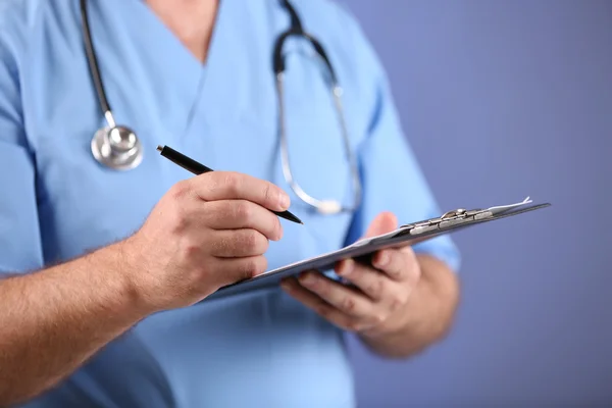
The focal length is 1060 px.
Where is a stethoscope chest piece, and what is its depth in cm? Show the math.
Position in the image: (116, 148)
Opposite edges: (93, 138), (142, 158)
Apparent size = sqrt((142 - 93)^2 + (158 - 138)^2) = 53 px
Real size ≈ 4.9 cm
Depth = focal length * real size / apparent size = 1060 * 4.9 / 53 = 98.0 cm
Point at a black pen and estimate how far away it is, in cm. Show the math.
Position in the image: (204, 169)
Opposite edges: (157, 147), (302, 223)
Apparent size = sqrt((302 - 157)^2 + (223 - 147)^2) = 164 px
Real size ≈ 12.4 cm
Depth = focal length * real size / apparent size = 1060 * 12.4 / 164 = 80.1 cm
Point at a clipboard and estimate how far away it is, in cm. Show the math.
Position in the image: (380, 243)
Opposite edges: (203, 301), (549, 203)
Apparent size = sqrt((549 - 203)^2 + (301 - 203)^2) = 360 px
Real size ≈ 27.8 cm
Depth = focal length * real size / apparent size = 1060 * 27.8 / 360 = 81.9 cm
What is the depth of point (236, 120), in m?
1.07
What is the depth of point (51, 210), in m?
0.97
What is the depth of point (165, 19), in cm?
109.3
